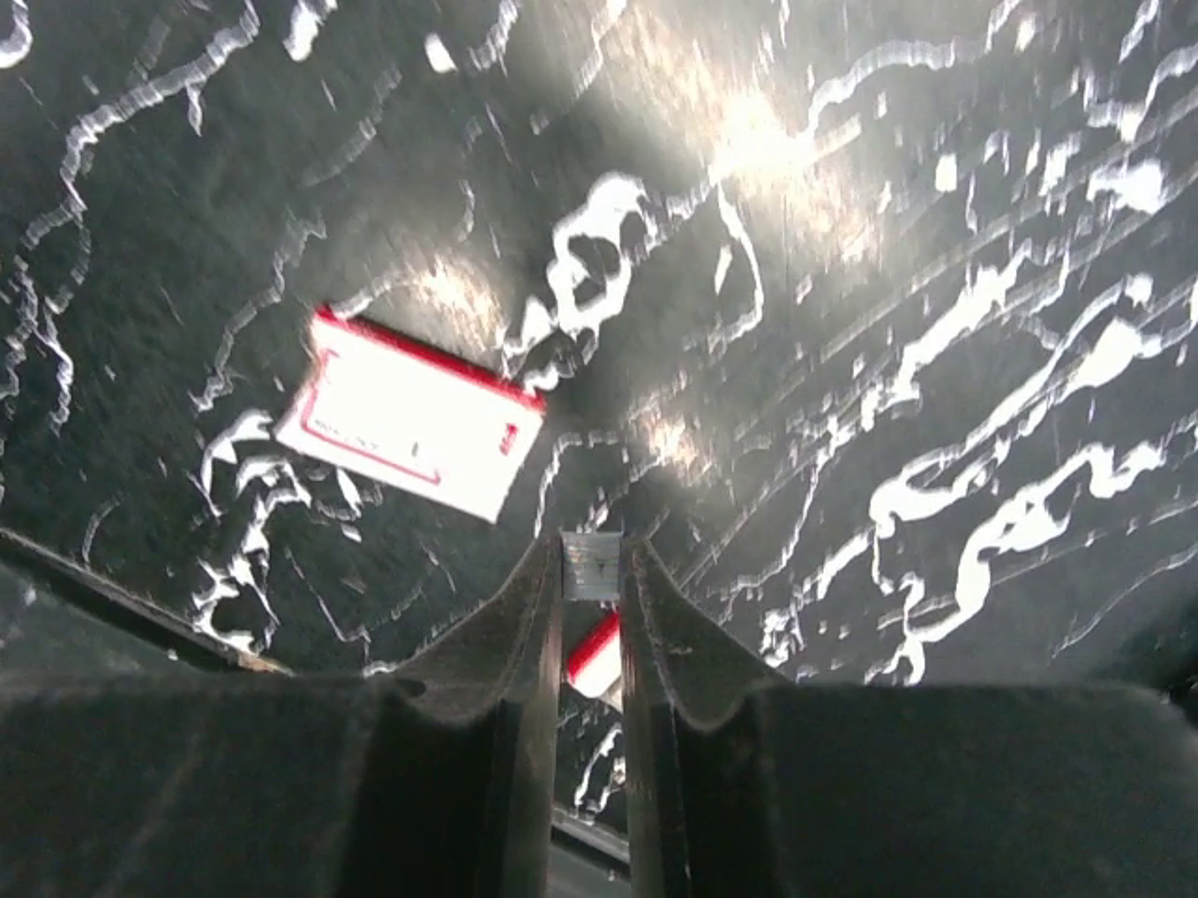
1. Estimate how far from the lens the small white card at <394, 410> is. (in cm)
20.7 centimetres
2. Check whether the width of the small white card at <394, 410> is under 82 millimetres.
yes
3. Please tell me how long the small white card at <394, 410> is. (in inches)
2.5 inches
